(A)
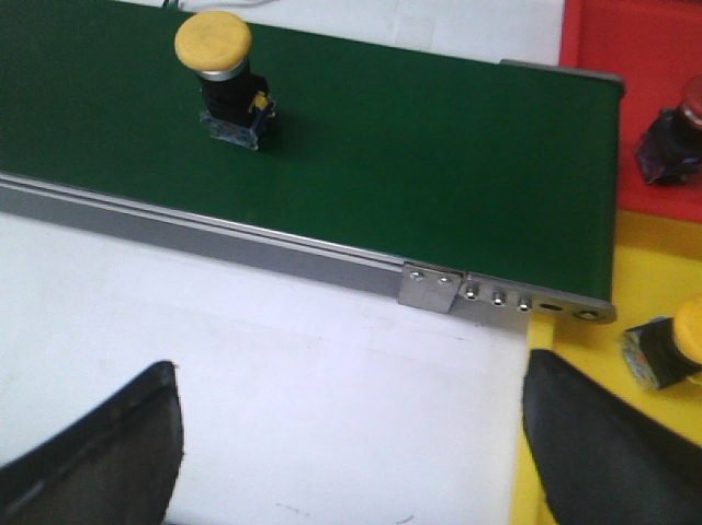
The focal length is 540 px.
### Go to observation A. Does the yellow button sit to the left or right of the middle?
Right

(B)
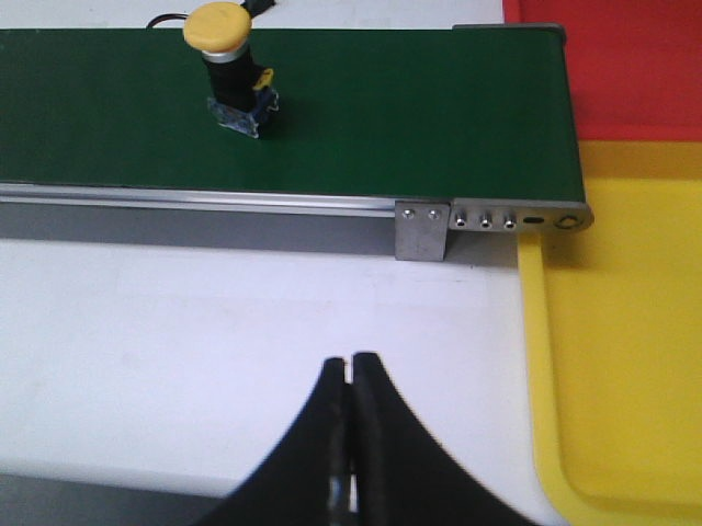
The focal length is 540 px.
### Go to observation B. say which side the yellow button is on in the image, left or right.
Left

